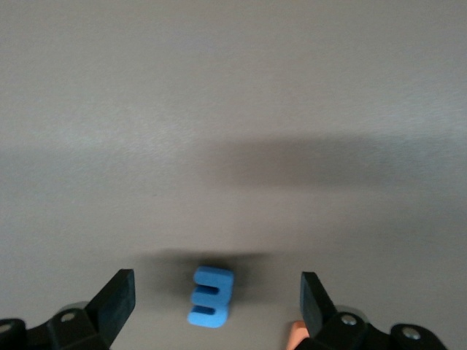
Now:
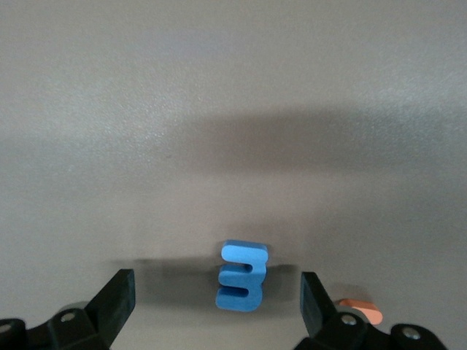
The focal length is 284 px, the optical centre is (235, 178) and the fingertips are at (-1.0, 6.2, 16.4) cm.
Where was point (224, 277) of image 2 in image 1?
[195, 297]
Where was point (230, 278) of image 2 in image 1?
[201, 299]
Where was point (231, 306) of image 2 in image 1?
[201, 322]
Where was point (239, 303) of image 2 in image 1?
[208, 320]
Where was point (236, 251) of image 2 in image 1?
[206, 276]
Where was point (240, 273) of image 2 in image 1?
[209, 295]
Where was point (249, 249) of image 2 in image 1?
[217, 275]
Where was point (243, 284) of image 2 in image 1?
[211, 304]
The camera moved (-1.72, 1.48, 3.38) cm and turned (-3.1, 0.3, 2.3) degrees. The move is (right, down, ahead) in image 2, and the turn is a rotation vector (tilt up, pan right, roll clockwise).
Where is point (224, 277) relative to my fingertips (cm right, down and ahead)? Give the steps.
Same point in image 1: (195, 297)
Lens distortion: small
With the camera's turn undone = (195, 297) rotated by (3.1, -0.3, -2.3) degrees = (199, 281)
Shift in x = 199 - 224 = -25 px
Pixels from centre = 199 - 235 = -36 px
Depth = (focal length * move right - pixels from centre * move ahead) / shift = (284 * (-1.72) - (-36) * 3.38) / (-25) = (-488.48 - (-121.68)) / (-25) = -366.8 / (-25) = 14.7 cm
Right of the camera = (x - centre x) * depth / focal length = (224 - 235) * 14.7 / 284 = -0.6 cm
Down from the camera = (y - centre y) * depth / focal length = (277 - 178) * 14.7 / 284 = 5.1 cm
Offset = (right, down, depth) - fingertips = (-0.6, 5.1, 14.7) - (-1.0, 6.2, 16.4) = (0.4, -1.1, -1.7) cm
Between the fingers? maybe
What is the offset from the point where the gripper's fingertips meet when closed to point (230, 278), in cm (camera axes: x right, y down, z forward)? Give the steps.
Same point in image 1: (201, 299)
Lens distortion: small
With the camera's turn undone = (201, 299) rotated by (3.1, -0.3, -2.3) degrees = (205, 283)
Shift in x = 205 - 230 = -25 px
Pixels from centre = 205 - 235 = -30 px
Depth = (focal length * move right - pixels from centre * move ahead) / shift = (284 * (-1.72) - (-30) * 3.38) / (-25) = (-488.48 - (-101.4)) / (-25) = -387.08 / (-25) = 15.5 cm
Right of the camera = (x - centre x) * depth / focal length = (230 - 235) * 15.5 / 284 = -0.3 cm
Down from the camera = (y - centre y) * depth / focal length = (278 - 178) * 15.5 / 284 = 5.5 cm
Offset = (right, down, depth) - fingertips = (-0.3, 5.5, 15.5) - (-1.0, 6.2, 16.4) = (0.7, -0.7, -0.9) cm
Between the fingers? yes
